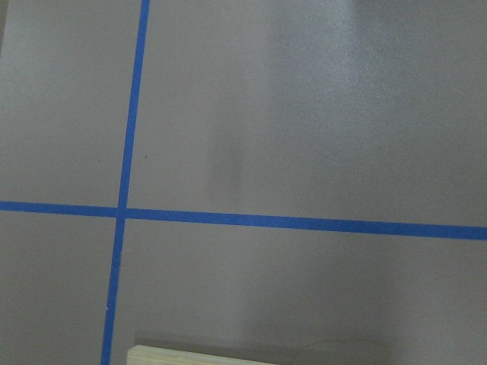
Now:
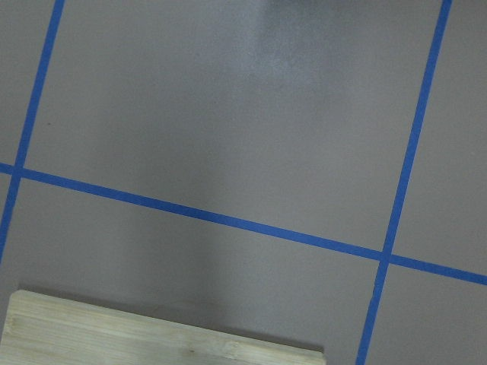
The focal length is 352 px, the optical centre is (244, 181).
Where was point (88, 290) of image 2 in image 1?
[210, 338]
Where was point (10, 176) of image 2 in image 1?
[114, 218]
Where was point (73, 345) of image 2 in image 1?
out of view
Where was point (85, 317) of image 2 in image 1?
out of view
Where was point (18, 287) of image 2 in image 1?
[135, 342]
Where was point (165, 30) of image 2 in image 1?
[247, 31]
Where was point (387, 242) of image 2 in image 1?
out of view
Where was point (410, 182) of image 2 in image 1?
out of view
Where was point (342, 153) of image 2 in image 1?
out of view
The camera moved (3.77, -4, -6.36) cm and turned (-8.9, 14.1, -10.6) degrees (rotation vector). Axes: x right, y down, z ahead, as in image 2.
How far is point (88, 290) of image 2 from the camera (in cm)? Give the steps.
Match in image 1: (210, 338)
Lens distortion: small
Corrected for the turn = (210, 338) rotated by (8.9, -14.1, 10.6) degrees = (99, 267)
Disparity in y = 267 − 290 = -23 px
Pixels from centre = 267 − 181 = 86 px
Depth = (focal length × move down − pixels from centre × move ahead) ÷ disparity = (352 × (-4) − 86 × (-6.36)) ÷ (-23) = (-1408 − (-546.96)) ÷ (-23) = -861.04 ÷ (-23) = 37.4 cm
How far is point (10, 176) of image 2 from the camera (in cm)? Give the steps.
Match in image 1: (114, 218)
Lens distortion: small
Corrected for the turn = (114, 218) rotated by (8.9, -14.1, 10.6) degrees = (3, 128)
Disparity in y = 128 − 176 = -48 px
Pixels from centre = 128 − 181 = -53 px
Depth = (focal length × move down − pixels from centre × move ahead) ÷ disparity = (352 × (-4) − (-53) × (-6.36)) ÷ (-48) = (-1408 − 337.08) ÷ (-48) = -1745.08 ÷ (-48) = 36.4 cm
